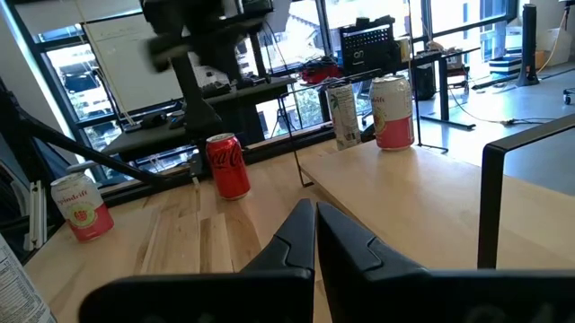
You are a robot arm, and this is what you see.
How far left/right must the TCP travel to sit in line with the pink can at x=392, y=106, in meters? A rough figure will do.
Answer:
Roughly 0.15 meters right for the pink can at x=392, y=106.
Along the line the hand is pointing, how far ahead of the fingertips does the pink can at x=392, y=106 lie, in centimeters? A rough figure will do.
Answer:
About 38 centimeters, forward only.
